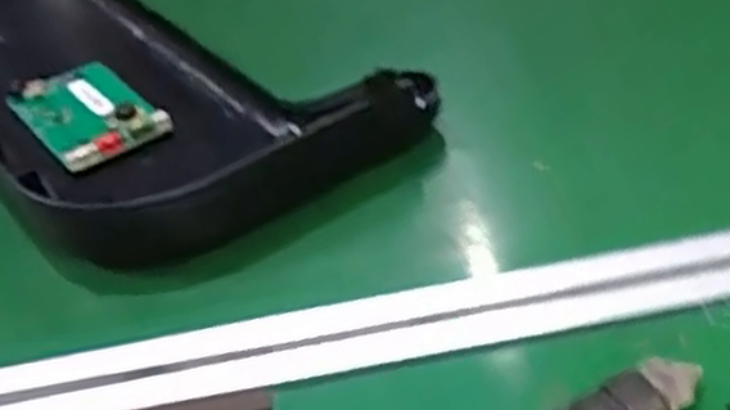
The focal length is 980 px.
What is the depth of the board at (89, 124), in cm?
60.0
